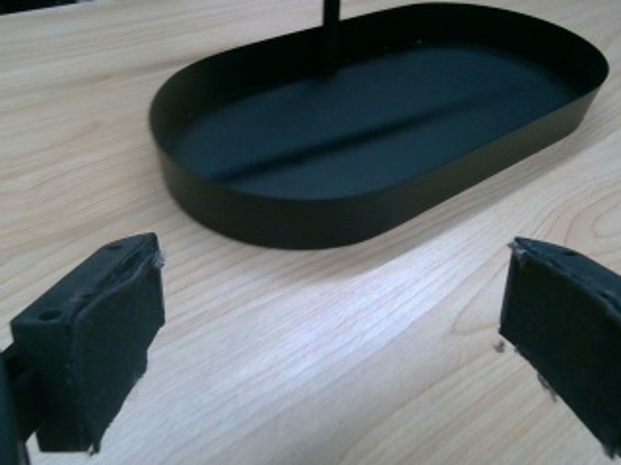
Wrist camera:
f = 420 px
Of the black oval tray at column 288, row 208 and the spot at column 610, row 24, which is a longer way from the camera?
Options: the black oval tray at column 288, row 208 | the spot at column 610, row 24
the spot at column 610, row 24
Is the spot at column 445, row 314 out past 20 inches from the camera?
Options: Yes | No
No
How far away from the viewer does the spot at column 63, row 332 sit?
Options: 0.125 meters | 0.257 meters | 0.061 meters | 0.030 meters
0.061 meters
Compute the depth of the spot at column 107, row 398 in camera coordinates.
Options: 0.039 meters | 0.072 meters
0.072 meters
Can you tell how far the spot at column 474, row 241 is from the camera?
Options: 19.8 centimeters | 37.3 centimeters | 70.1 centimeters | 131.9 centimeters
19.8 centimeters
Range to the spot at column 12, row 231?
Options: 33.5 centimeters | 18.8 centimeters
18.8 centimeters
